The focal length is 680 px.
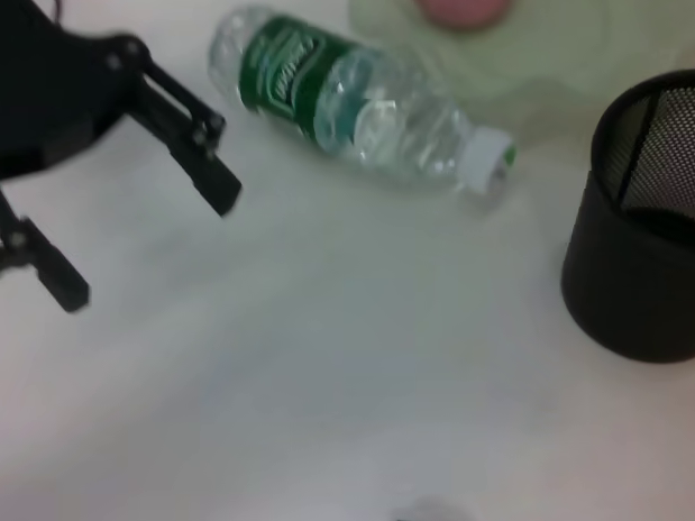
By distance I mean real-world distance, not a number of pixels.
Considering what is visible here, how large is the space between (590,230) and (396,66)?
0.141 meters

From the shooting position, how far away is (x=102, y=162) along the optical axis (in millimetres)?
425

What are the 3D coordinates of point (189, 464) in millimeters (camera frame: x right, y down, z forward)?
(-74, 96, 321)

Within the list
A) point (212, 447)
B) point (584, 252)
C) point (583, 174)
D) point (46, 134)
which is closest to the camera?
point (46, 134)

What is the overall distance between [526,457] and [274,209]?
188 millimetres

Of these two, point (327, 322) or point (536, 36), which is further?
point (536, 36)

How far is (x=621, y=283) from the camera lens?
10.55 inches

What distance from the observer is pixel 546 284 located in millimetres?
337

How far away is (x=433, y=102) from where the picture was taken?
34.3 centimetres

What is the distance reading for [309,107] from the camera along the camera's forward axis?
358mm

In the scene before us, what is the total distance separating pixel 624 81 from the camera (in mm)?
384

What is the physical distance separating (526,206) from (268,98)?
0.149 m

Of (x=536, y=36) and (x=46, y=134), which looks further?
(x=536, y=36)

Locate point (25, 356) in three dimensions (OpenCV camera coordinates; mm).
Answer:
(-170, 51, 364)

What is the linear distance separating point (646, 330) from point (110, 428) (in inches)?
9.89

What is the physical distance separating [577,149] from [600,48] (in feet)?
0.239

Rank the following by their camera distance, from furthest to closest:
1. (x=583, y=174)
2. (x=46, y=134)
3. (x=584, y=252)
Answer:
(x=583, y=174), (x=584, y=252), (x=46, y=134)

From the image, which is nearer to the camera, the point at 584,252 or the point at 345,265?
the point at 584,252

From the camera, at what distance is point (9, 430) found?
34.4 centimetres

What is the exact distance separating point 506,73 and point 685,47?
9.6 cm

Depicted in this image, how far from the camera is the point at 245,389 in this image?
0.335 meters

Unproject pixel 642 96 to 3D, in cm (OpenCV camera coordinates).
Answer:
(11.3, -6.3, 26.2)

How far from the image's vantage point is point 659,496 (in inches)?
11.15
